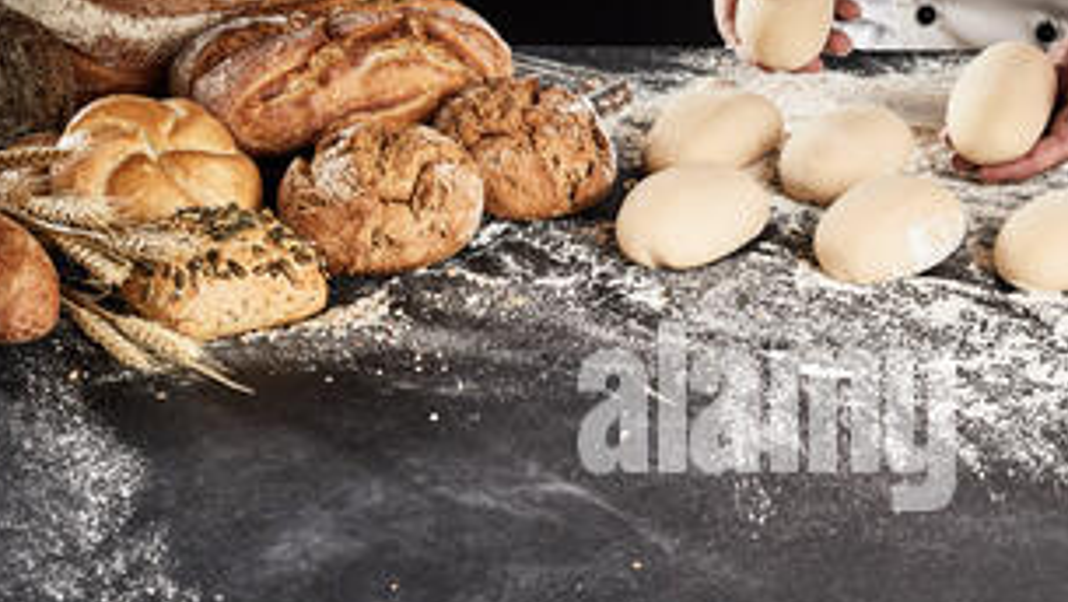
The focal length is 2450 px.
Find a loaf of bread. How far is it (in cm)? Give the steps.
Location: (337, 64)
Edges: (173, 89), (502, 40)
Size in pixels = √((502 − 173)² + (89 − 40)²) = 333 px
Real size ≈ 19.3 cm
Distance = focal length × real size ÷ size in pixels = 2450 × 19.3 ÷ 333 = 142.0 cm
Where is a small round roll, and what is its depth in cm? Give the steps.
Location: (383, 201)
Edges: (281, 204), (484, 197)
Size in pixels = √((484 − 281)² + (204 − 197)²) = 203 px
Real size ≈ 11.2 cm
Distance = focal length × real size ÷ size in pixels = 2450 × 11.2 ÷ 203 = 135.2 cm
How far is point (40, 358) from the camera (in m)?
1.289
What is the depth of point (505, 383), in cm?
126.8
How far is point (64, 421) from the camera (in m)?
1.235
